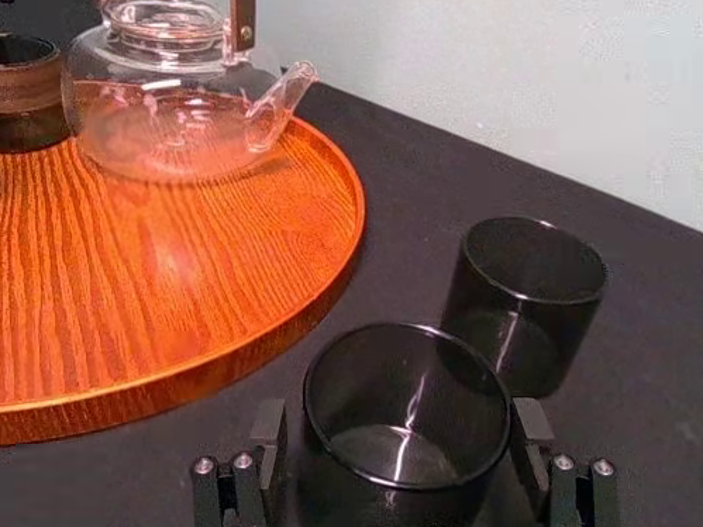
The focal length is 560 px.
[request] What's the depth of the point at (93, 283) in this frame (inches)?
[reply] 11.1
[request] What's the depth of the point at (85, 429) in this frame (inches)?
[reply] 8.5
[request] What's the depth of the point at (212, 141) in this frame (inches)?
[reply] 13.6
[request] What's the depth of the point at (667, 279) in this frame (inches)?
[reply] 13.3
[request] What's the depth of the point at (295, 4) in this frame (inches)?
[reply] 21.9
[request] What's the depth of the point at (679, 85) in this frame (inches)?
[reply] 14.5
